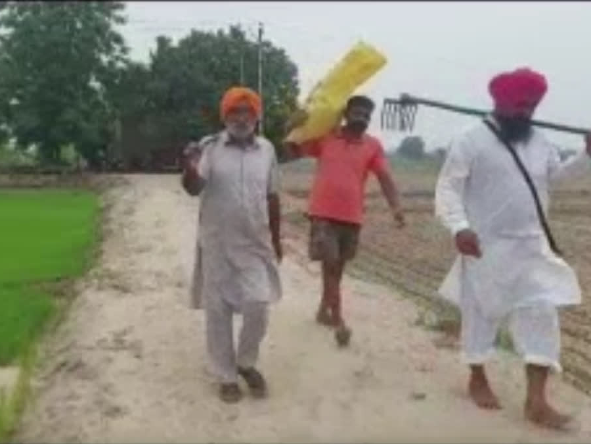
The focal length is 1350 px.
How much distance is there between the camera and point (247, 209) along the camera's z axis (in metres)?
7.60

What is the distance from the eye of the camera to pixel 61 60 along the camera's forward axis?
157ft

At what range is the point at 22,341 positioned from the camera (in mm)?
9302

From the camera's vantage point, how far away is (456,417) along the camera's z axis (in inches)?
285

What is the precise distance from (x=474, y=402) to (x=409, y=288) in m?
6.56

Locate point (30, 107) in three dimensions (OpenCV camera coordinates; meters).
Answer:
(-9.61, -4.15, 48.71)

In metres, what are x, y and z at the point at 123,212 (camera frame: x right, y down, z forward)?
(-3.46, -0.20, 26.95)

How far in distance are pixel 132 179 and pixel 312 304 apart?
32.3 metres

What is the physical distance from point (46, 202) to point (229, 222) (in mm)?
27028

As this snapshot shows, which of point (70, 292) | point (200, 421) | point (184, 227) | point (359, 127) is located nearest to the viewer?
point (200, 421)

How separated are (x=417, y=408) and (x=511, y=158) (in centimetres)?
146

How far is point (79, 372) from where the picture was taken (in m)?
8.08

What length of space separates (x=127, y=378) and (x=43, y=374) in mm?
716

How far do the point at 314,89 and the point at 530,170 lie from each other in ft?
8.17

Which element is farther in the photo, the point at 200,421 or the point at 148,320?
the point at 148,320

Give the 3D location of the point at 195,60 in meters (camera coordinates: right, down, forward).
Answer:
(-3.82, -6.17, 51.36)

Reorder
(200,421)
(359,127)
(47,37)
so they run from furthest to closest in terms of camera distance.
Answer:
(47,37) → (359,127) → (200,421)

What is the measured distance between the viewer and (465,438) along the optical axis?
685 centimetres

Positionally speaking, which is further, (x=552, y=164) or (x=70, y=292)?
(x=70, y=292)

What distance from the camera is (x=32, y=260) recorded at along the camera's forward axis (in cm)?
1671

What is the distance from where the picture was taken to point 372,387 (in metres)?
7.89

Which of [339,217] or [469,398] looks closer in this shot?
[469,398]

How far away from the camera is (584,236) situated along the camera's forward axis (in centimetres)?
2445
